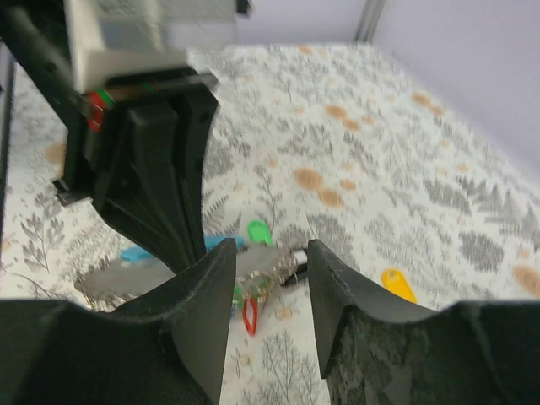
**Is the green tag at pixel column 257, row 229's pixel column index in the image higher than the yellow key at pixel column 394, row 282's?**
No.

**If this photo were mirrored top-to-bottom, would the green tag at pixel column 257, row 229 appear on the left or right of the yellow key at pixel column 394, row 282?**
Left.

